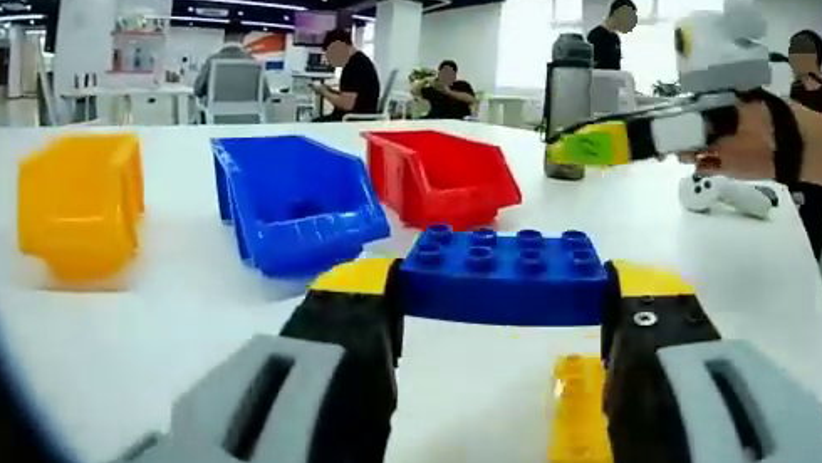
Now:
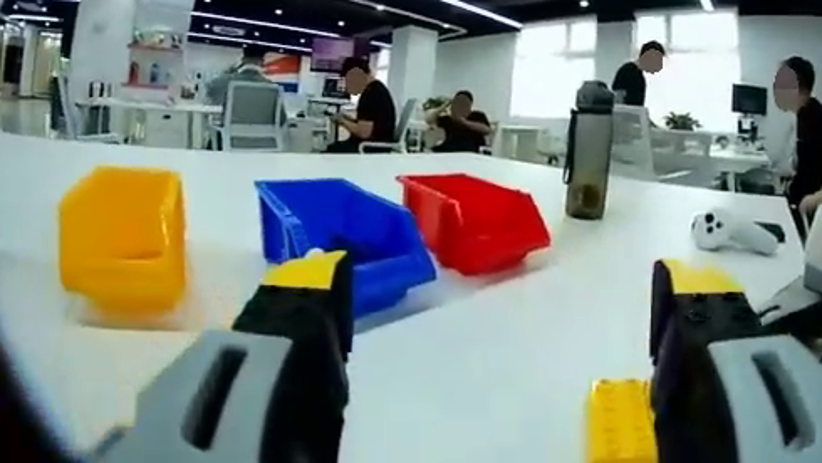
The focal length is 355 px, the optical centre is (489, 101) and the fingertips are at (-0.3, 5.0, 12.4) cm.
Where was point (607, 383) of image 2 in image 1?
[576, 361]
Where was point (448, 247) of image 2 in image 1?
[410, 204]
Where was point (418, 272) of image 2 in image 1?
[373, 228]
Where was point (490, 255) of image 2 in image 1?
[456, 212]
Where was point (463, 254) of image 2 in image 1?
[427, 211]
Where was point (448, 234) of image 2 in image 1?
[410, 189]
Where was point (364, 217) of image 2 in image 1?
[322, 172]
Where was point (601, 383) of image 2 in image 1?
[569, 361]
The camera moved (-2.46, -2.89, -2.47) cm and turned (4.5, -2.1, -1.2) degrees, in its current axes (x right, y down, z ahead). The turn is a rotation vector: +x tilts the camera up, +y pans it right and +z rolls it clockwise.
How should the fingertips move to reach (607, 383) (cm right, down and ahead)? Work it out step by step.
Match in image 1: (576, 361)
Lens distortion: too large to triangulate
Depth by eye ~ 14.5 cm
Right of the camera ~ 6.7 cm
Down from the camera ~ 16.0 cm
Offset = (right, down, depth) - fingertips = (6.7, 16.0, 14.5) - (-0.3, 5.0, 12.4) = (7.0, 11.0, 2.1) cm
Is that point where the fingertips would close? no
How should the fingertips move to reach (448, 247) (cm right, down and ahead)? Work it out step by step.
Match in image 1: (410, 204)
Lens distortion: small
With the camera's turn undone = (410, 204) rotated by (-4.5, 2.1, 1.2) degrees = (419, 232)
Shift in x = 419 - 448 = -29 px
Pixels from centre = 419 - 489 = -70 px
Depth = (focal length * move right - pixels from centre * move ahead) / shift = (355 * (-2.46) - (-70) * (-2.47)) / (-29) = (-873.3 - 172.9) / (-29) = -1046.2 / (-29) = 36.1 cm
Right of the camera ~ -4.5 cm
Down from the camera ~ 15.9 cm
Offset = (right, down, depth) - fingertips = (-4.5, 15.9, 36.1) - (-0.3, 5.0, 12.4) = (-4.2, 10.9, 23.7) cm
Is that point where the fingertips would close? no
